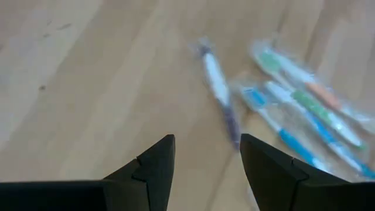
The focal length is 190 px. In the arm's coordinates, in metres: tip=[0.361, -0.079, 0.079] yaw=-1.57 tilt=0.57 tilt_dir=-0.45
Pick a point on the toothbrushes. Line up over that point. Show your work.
Toothbrushes: pixel (304, 111)
Spot straight below the gripper: (177, 139)
Gap right in the picture ≈ 0.146 m
Gap up in the picture ≈ 0.031 m
Picture right, in the arm's axes = (cos(yaw), sin(yaw)) = (cos(-1.57), sin(-1.57)) = (0.001, -1.000)
Picture up, in the arm's axes = (-sin(yaw), cos(yaw)) = (1.000, 0.001)
Move = gap right × picture right + gap up × picture up = 0.146 × (0.001, -1.000) + 0.031 × (1.000, 0.001) = (0.031, -0.146) m
New position = tip + move = (0.361, -0.079) + (0.031, -0.146) = (0.392, -0.225) m
Length of the move = √(0.031² + (-0.146)²) = 0.149 m
Already lined up (within 0.02 m)? 0.149 ≥ 0.02, so no
